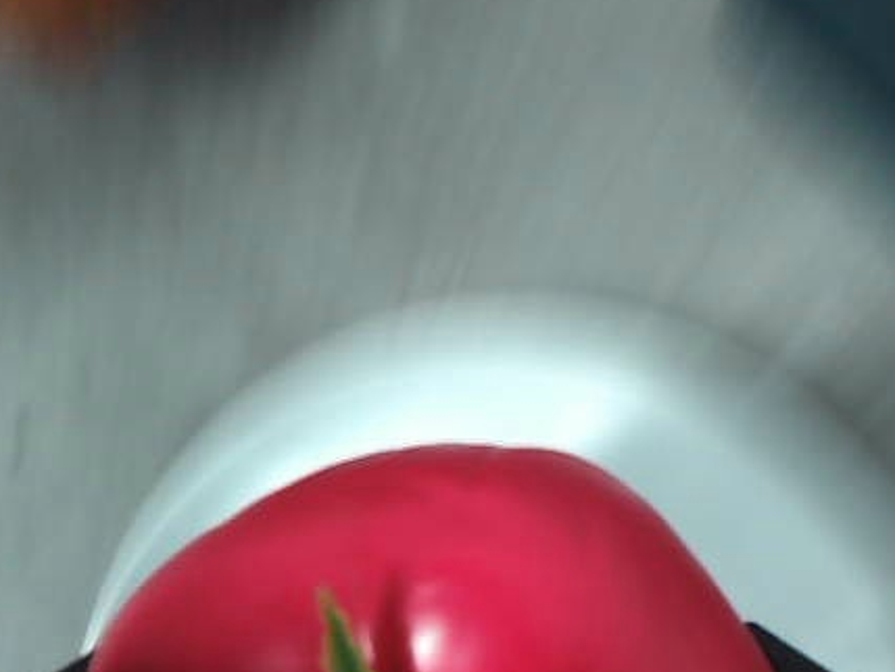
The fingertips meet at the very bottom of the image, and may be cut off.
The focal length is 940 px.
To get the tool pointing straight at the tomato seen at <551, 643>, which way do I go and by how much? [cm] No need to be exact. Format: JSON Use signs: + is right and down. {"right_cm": 1, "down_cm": -2}
